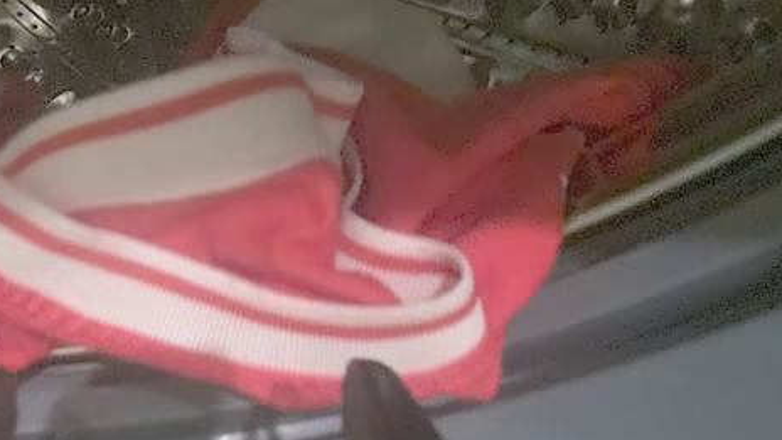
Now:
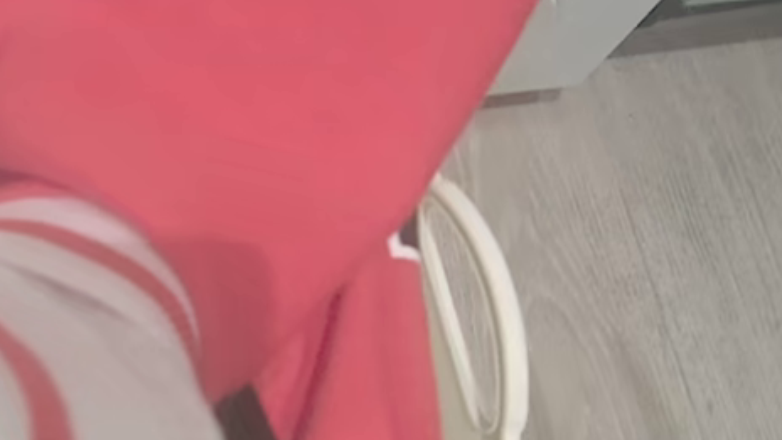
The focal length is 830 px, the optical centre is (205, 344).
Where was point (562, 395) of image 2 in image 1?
out of view
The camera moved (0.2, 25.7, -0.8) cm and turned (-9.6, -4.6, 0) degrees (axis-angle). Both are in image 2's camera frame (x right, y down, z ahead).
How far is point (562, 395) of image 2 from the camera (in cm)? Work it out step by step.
Same point in image 1: out of view, so can't triangulate
Depth by eye: about 49.9 cm
